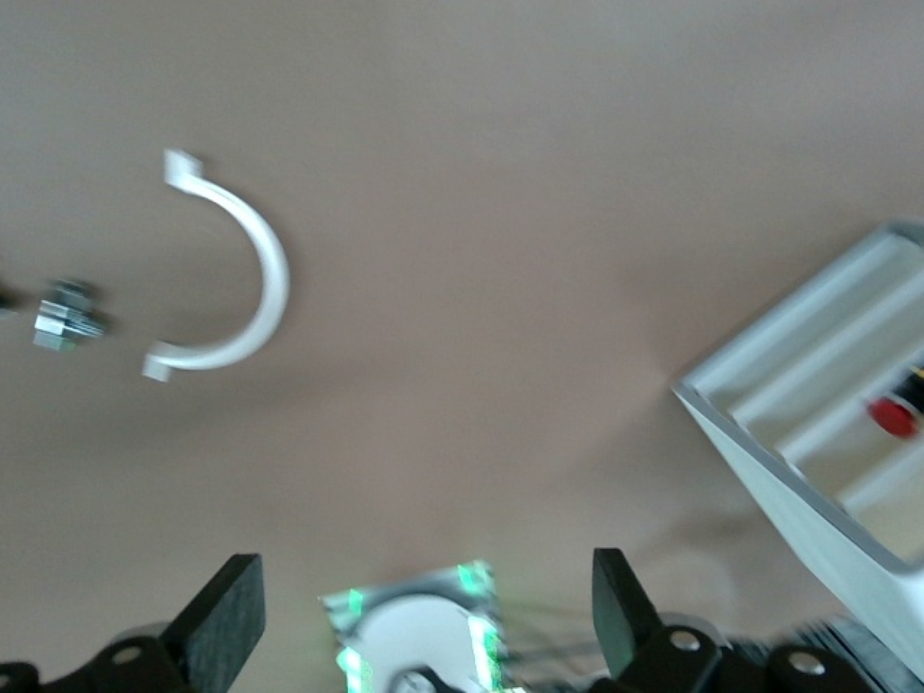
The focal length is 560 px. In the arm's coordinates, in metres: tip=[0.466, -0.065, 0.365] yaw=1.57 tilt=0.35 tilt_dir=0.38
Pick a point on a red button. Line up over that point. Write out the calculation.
Red button: pixel (887, 412)
Spot straight below the gripper: (397, 260)
Error right in the picture ≈ 0.376 m
Error up in the picture ≈ -0.104 m
Picture right, in the arm's axes = (cos(yaw), sin(yaw)) = (cos(1.57), sin(1.57)) = (0.001, 1.000)
Picture up, in the arm's axes = (-sin(yaw), cos(yaw)) = (-1.000, 0.001)
Move = error right × picture right + error up × picture up = 0.376 × (0.001, 1.000) + (-0.104) × (-1.000, 0.001) = (0.104, 0.376) m
Target = tip + move = (0.466, -0.065) + (0.104, 0.376) = (0.570, 0.311) m
Distance to move = √(0.104² + 0.376²) = 0.390 m
Lined up before moving (within 0.02 m)? 0.390 ≥ 0.02, so no
